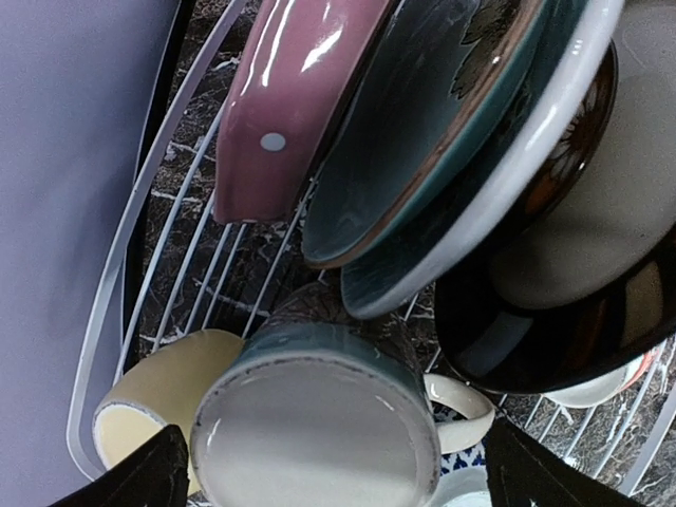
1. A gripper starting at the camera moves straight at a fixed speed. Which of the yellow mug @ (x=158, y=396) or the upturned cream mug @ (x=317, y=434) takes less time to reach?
the upturned cream mug
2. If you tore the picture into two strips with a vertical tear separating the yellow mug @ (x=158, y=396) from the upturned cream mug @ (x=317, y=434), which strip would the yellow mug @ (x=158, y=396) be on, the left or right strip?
left
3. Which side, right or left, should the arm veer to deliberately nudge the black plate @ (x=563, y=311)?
right
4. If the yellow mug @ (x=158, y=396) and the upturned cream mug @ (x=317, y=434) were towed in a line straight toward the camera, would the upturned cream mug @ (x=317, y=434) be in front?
yes
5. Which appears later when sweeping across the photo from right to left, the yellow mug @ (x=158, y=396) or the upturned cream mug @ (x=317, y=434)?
the yellow mug
